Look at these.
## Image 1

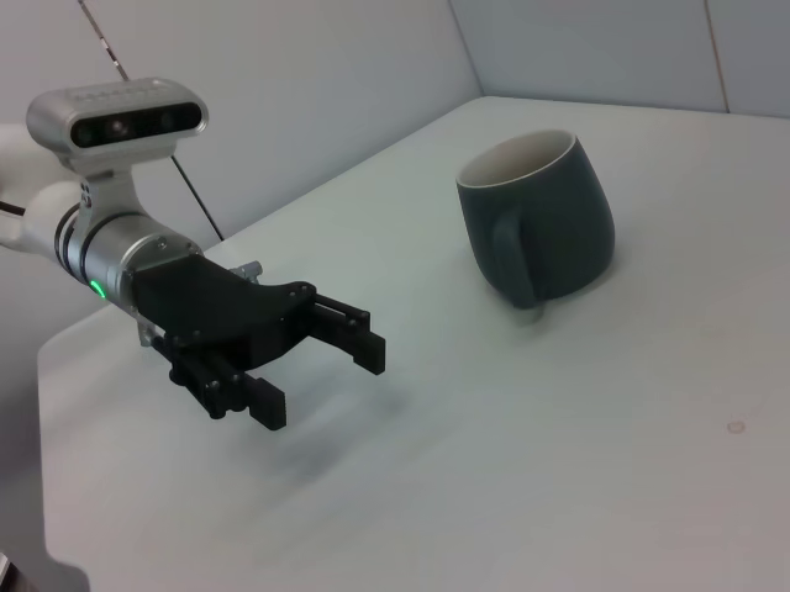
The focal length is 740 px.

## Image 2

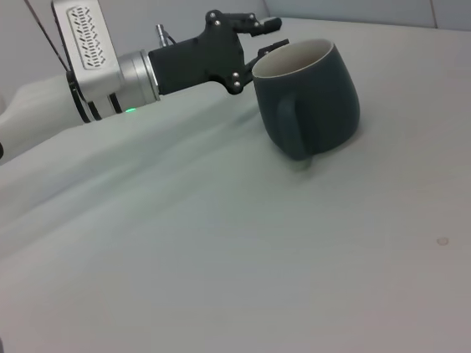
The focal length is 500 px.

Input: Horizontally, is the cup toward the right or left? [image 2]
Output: right
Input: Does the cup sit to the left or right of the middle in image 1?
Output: right
